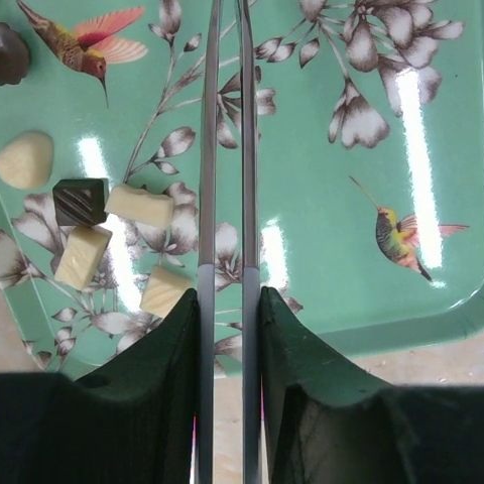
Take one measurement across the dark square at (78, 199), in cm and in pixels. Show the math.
Physical size: about 2.6 cm
Edges: (78, 180), (80, 225)
Size in the image = sqrt((80 - 78)^2 + (225 - 180)^2) = 45 px
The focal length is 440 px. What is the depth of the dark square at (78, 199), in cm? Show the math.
Depth = focal length * physical size / size in the image = 440 * 2.6 / 45 = 25.4 cm
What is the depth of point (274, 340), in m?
0.102
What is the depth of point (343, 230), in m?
0.258
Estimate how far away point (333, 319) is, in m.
0.278
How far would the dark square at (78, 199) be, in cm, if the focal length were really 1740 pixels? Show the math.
Depth = focal length * physical size / size in the image = 1740 * 2.6 / 45 = 100.5 cm
